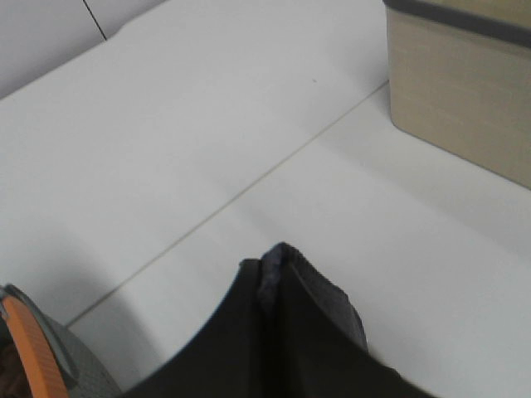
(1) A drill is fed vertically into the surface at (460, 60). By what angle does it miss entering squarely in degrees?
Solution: 85 deg
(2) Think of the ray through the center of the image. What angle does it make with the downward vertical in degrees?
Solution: 37 deg
